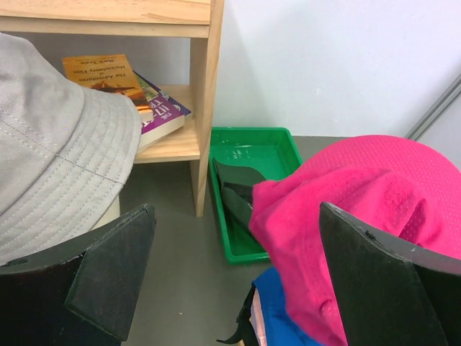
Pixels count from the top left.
**If the picture were rotated 90 degrees to the right, would the pink hat near (394,183) sit above or below the black strap near (243,333)?**
Below.

**To stop the black strap near (243,333) from being pushed sideways into the pink hat near (394,183), which side of the black strap near (243,333) should a stopper go on, right or left, as the camera sees it?**
Right.

